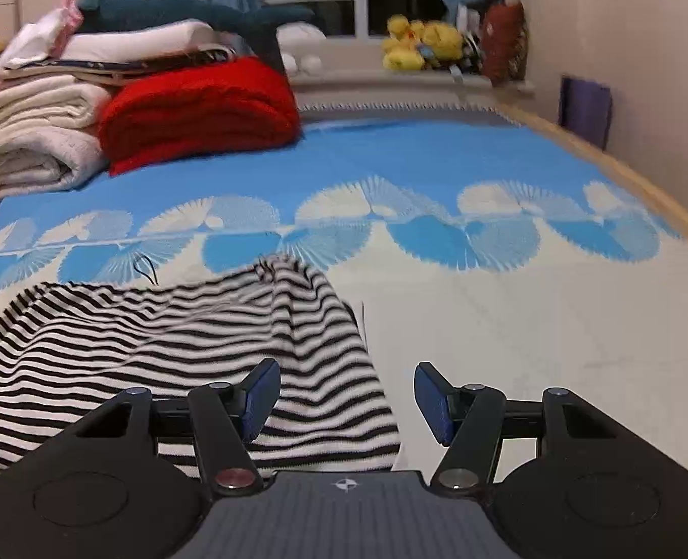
Between the point at (250, 475) and the point at (84, 92), the one that lies farther from the camera is the point at (84, 92).
Weighing the point at (26, 266) against the point at (405, 334) for camera distance, the nearer is the point at (405, 334).
Measured point to point, the point at (551, 324) and the bed near (529, 325) are 3.0 cm apart.
Judging by eye, the bed near (529, 325) is 40.6 cm from the camera.
